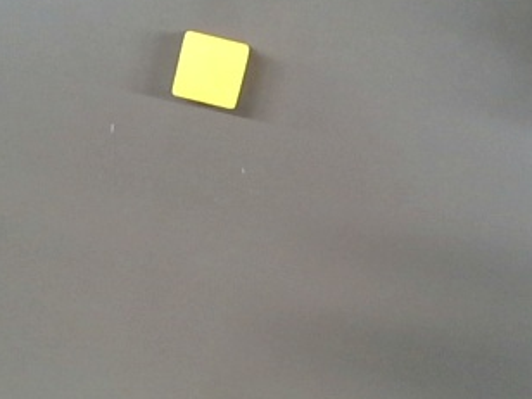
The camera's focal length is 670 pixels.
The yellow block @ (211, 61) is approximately 4.9 cm in width.
